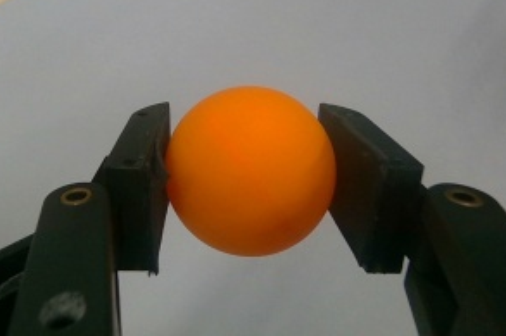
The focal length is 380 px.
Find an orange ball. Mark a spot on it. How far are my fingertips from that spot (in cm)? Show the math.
Where the fingertips would meet: pixel (239, 136), depth ~ 11.2 cm
Orange ball: pixel (249, 157), depth ~ 8.3 cm
Forward = object depth - fingertip depth = 8.3 - 11.2 = -2.9 cm
Right of the fingertips ~ 0.0 cm
Down from the fingertips ~ 0.4 cm
Total distance = sqrt(forward**2 + right**2 + down**2) = sqrt((-2.9)**2 + 0.0**2 + 0.4**2) = 2.9 cm
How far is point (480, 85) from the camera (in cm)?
30.4
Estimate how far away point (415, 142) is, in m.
0.271
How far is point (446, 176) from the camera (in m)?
0.261
